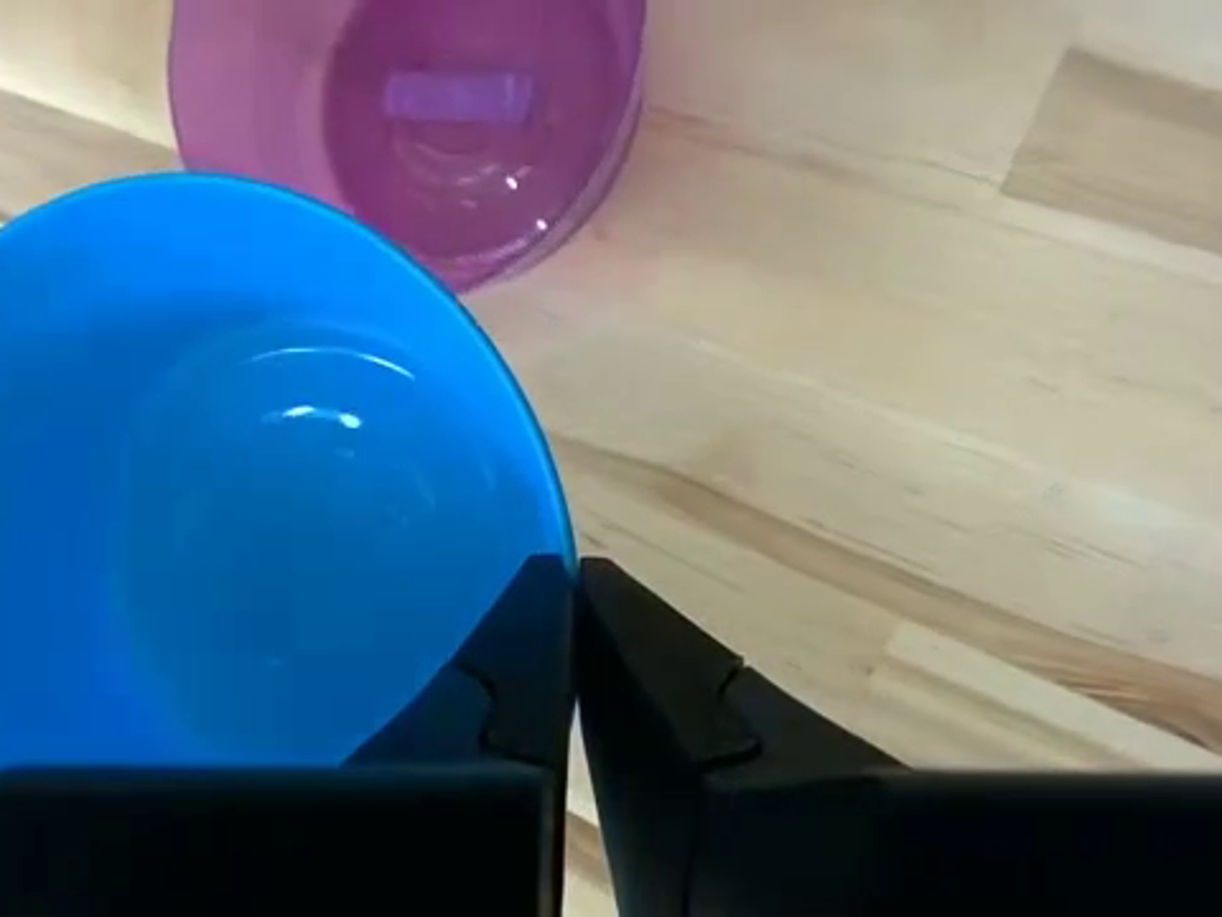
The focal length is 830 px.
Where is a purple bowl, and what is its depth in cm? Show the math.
Pixel: (436, 113)
Endpoints: (179, 145), (627, 145)
Span in the image = 627 − 179 = 448 px
True span ≈ 11.0 cm
Depth = focal length × true span ÷ span in the image = 830 × 11.0 ÷ 448 = 20.4 cm
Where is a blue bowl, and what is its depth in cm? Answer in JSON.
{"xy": [204, 497], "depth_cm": 15.2}
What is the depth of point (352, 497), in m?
0.145
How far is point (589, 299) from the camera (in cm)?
21.3
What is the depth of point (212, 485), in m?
0.152
